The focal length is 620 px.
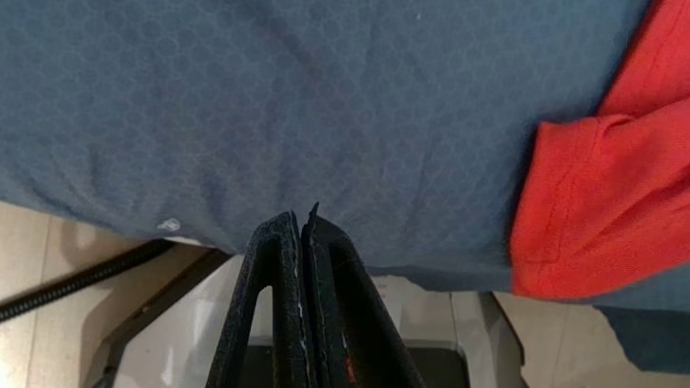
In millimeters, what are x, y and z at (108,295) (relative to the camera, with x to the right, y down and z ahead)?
(-291, 122, 720)

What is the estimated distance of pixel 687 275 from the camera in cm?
37.0

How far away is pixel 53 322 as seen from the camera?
0.695 meters

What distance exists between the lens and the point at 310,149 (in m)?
0.261

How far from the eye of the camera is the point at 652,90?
11.30 inches

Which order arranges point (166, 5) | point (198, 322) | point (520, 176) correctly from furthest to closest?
point (198, 322)
point (520, 176)
point (166, 5)

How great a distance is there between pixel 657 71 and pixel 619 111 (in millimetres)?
21

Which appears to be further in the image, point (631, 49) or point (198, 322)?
point (198, 322)

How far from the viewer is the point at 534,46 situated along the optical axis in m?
0.273

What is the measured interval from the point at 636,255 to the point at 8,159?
28.8 centimetres

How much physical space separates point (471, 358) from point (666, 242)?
1.226ft

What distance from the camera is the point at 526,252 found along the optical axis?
0.310 metres

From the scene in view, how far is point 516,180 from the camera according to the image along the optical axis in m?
0.296

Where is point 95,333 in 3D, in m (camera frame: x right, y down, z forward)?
(-0.308, 0.170, 0.718)

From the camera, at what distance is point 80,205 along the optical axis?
0.287 m

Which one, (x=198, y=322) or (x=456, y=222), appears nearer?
(x=456, y=222)

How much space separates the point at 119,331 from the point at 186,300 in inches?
2.87

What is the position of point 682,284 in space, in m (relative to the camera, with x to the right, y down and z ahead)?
(0.186, 0.052, 0.380)

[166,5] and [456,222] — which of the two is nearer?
[166,5]

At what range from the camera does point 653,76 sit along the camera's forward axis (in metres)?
0.286

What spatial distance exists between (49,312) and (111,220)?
0.460 meters

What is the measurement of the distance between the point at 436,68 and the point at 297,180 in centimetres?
7.3

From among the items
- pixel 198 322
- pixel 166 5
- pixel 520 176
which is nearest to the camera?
pixel 166 5
